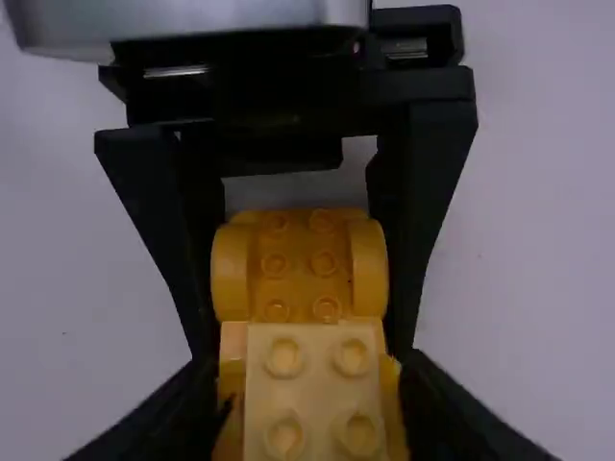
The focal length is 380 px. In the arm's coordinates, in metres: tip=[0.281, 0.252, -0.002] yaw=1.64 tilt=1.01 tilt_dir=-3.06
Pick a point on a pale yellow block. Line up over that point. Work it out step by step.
Pale yellow block: pixel (321, 388)
Going straight down, the gripper lands at: (311, 373)
Gap right in the image: about 0.002 m
Gap up in the image: about -0.004 m
Image right, in the arm's axes = (cos(yaw), sin(yaw)) = (cos(1.64), sin(1.64)) = (-0.069, 0.998)
Image up, in the arm's axes = (-sin(yaw), cos(yaw)) = (-0.998, -0.069)
Move = gap right * image right + gap up * image up = 0.002 * (-0.069, 0.998) + (-0.004) * (-0.998, -0.069) = (0.004, 0.002) m
New position = tip + move = (0.281, 0.252) + (0.004, 0.002) = (0.285, 0.254) m
Length of the move = sqrt(0.004^2 + 0.002^2) = 0.004 m
Lined up before the move (within 0.02 m)? 0.004 < 0.02, so yes
